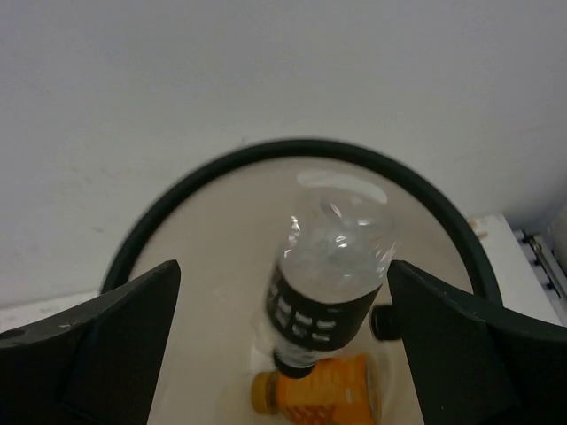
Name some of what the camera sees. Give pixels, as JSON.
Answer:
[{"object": "clear dark-labelled bottle", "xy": [332, 274]}, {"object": "orange bottle", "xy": [323, 398]}, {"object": "small black cap", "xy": [383, 321]}]

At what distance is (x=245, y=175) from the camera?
0.231 m

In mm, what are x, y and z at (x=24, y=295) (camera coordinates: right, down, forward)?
(-340, 104, 444)

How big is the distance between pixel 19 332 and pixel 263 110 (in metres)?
0.211

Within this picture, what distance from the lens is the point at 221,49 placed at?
213 millimetres

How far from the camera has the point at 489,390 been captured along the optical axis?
0.075 m

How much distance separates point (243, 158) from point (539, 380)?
0.635ft

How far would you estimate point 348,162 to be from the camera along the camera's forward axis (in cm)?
22.0

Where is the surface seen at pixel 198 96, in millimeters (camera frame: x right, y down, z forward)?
(-61, -82, 238)

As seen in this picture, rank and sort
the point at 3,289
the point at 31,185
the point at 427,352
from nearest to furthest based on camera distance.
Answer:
the point at 427,352 → the point at 31,185 → the point at 3,289

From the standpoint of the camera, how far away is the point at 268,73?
0.761ft

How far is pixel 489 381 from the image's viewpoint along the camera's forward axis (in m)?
0.075

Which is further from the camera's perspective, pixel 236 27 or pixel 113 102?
pixel 113 102

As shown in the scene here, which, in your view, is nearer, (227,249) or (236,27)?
(236,27)

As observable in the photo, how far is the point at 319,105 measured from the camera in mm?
260

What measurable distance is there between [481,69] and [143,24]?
23.3 cm

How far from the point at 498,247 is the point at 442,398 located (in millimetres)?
384

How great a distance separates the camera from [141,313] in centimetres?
11.1
